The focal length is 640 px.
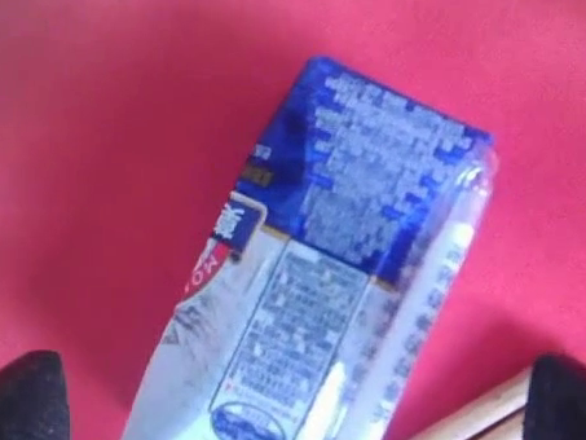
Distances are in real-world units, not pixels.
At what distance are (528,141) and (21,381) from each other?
0.435 ft

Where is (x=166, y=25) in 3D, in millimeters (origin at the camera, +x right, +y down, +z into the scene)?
(-33, -51, 168)

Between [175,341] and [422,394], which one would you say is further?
[422,394]

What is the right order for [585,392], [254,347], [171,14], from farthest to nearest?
1. [171,14]
2. [254,347]
3. [585,392]

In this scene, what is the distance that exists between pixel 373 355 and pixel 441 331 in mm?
47

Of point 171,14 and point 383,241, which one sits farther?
point 171,14

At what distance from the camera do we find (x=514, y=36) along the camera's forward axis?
0.17 meters

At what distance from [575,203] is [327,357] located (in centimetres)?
8.5

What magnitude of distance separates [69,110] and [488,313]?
12.2 centimetres

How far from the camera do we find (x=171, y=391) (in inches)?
5.18

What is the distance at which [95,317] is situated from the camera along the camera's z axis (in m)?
0.17

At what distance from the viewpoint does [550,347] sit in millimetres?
167

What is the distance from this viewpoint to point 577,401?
0.10 metres

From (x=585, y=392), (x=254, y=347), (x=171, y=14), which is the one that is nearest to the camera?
(x=585, y=392)

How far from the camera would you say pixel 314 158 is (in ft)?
0.43

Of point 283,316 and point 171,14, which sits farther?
point 171,14

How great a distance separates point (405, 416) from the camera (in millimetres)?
168

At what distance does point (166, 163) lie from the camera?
0.557 ft

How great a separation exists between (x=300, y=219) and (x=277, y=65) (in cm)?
5.7

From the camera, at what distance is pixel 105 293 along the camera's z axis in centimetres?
17.0

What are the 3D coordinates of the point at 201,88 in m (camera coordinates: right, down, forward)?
(-0.024, -0.035, 0.169)

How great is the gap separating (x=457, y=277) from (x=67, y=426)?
0.10 m

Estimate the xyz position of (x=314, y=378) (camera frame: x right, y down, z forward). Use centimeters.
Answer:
(0.4, 3.1, 12.6)
